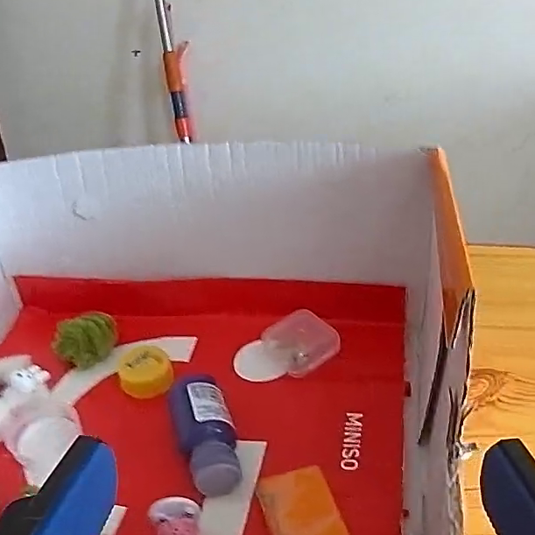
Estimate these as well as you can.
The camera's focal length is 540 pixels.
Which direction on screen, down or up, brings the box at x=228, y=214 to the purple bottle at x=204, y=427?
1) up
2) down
2)
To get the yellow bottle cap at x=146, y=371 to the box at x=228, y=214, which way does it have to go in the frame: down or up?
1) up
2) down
1)
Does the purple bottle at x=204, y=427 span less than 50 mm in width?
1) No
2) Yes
2)
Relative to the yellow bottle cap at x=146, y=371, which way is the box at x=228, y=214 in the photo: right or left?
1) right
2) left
1)
